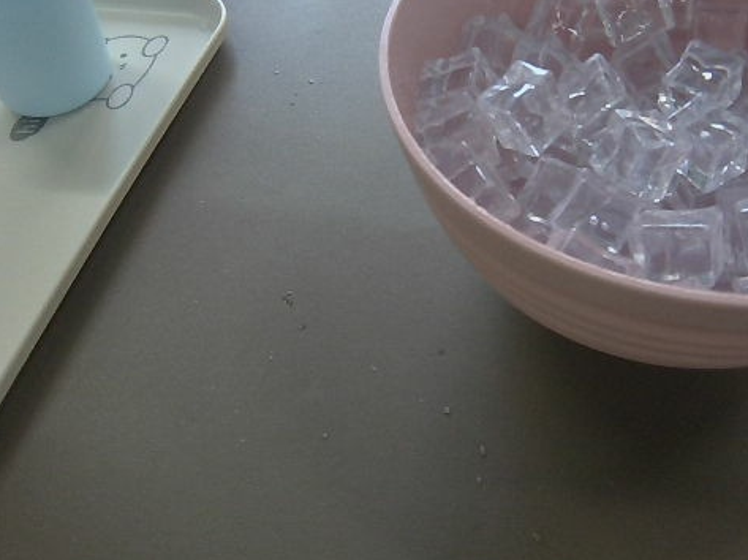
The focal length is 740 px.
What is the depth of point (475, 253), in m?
0.21
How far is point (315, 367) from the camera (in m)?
0.28
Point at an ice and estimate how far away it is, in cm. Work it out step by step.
Location: (679, 247)
Opposite edges: (631, 249), (725, 247)
Span in pixels = sqrt((725 - 631)^2 + (249 - 247)^2) = 94 px
Physical span: about 2.7 cm
Depth = focal length * physical span / span in pixels = 740 * 2.7 / 94 = 21.3 cm
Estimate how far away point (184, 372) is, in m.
0.28
